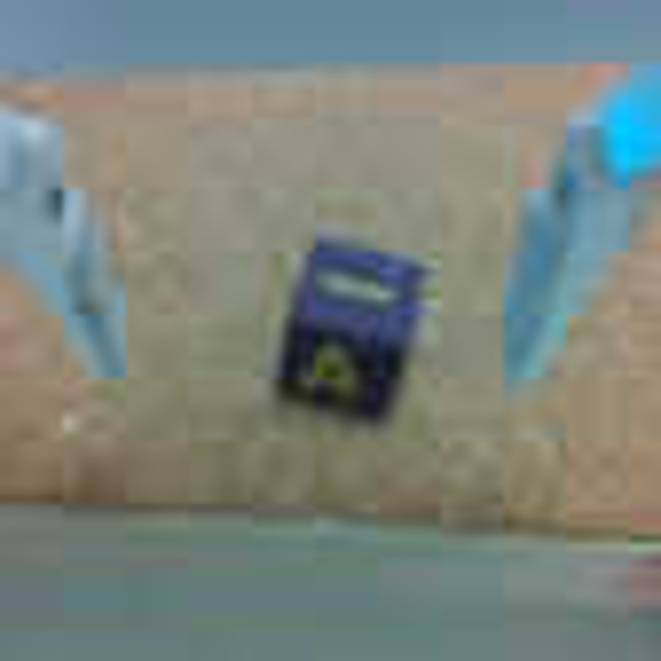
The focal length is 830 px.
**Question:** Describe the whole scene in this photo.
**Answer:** A dark purple cube with yellow markings, including a letter A on its front, rests on a speckled tan surface. Two pale gripper fingers reach in from the left and right sides, with a bright blue patch on the right one. Grayish areas border the tan surface at the top and bottom of the view.

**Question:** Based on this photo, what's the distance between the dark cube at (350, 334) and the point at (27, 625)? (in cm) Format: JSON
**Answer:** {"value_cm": 12.2}

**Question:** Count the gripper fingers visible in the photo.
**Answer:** There are two gripper fingers visible.

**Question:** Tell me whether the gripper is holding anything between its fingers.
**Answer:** No, the gripper isn't holding anything.

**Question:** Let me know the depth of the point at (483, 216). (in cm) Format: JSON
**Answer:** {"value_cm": 31.7}

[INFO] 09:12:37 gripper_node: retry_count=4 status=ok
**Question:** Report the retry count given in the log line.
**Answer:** 4 retries

